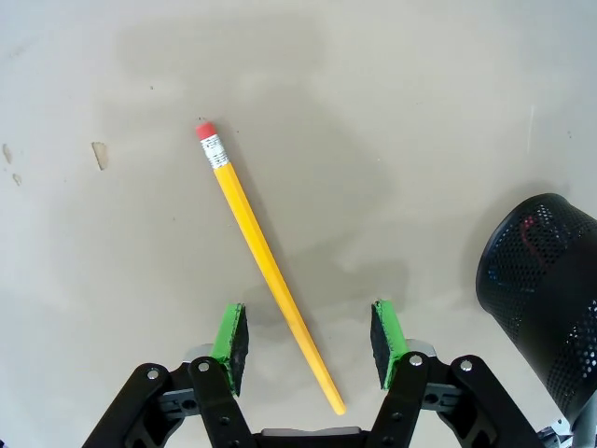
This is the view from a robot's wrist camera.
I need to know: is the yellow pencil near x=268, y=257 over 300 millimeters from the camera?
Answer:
no
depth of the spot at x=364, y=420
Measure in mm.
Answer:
207 millimeters.
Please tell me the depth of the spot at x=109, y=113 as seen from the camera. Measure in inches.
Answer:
That's 4.6 inches.
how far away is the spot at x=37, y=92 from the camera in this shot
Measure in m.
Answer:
The camera is 0.107 meters from the spot at x=37, y=92.
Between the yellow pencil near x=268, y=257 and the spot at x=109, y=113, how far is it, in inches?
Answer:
3.6 inches or so.
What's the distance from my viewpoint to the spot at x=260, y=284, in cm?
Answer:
That's 15.4 centimeters.
